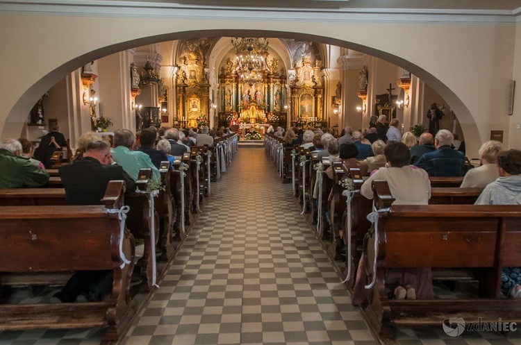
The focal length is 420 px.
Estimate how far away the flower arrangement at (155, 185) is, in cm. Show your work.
Opposite edges: (146, 186), (164, 186)
Actual span: about 17.4 cm
Span in pixels = 164 - 146 = 18 px
Distance from the camera = focal length * actual span / span in pixels = 420 * 17.4 / 18 = 406.0 cm
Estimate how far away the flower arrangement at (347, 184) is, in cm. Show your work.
Opposite edges: (338, 184), (354, 184)
Actual span: about 14.4 cm
Span in pixels = 354 - 338 = 16 px
Distance from the camera = focal length * actual span / span in pixels = 420 * 14.4 / 16 = 378.0 cm
